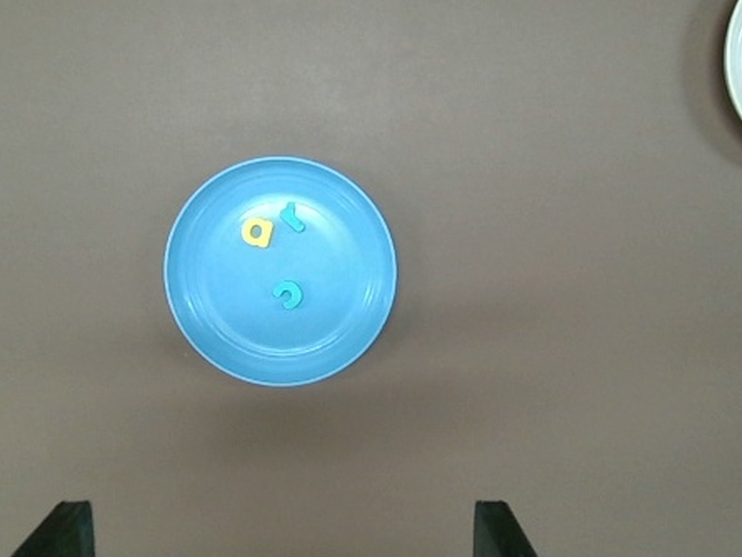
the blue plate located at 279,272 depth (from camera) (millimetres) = 569
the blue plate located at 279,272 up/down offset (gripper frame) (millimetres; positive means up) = 25
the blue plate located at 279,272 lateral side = left
